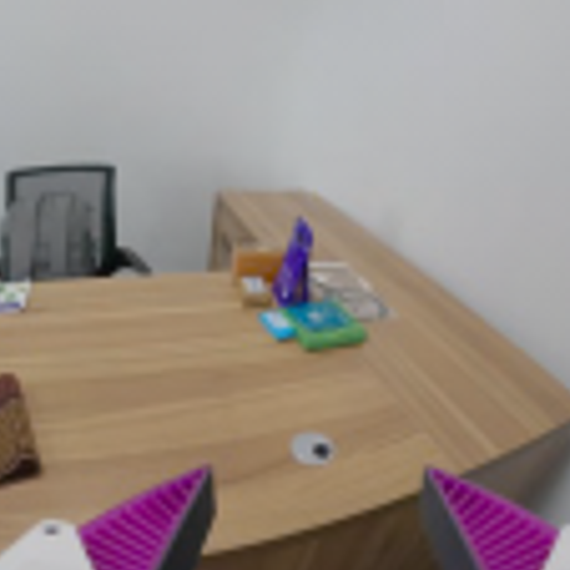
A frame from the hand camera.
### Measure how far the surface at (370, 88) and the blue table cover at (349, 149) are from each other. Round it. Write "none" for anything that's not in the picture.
none

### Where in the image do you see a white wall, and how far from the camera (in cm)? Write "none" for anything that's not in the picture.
(517, 47), 100 cm

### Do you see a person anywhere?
no

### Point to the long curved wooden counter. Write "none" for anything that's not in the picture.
(163, 401)

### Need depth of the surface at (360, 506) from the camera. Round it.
Roughly 55 cm.

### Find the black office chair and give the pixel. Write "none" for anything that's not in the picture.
(68, 219)

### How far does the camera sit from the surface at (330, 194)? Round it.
Around 191 cm.

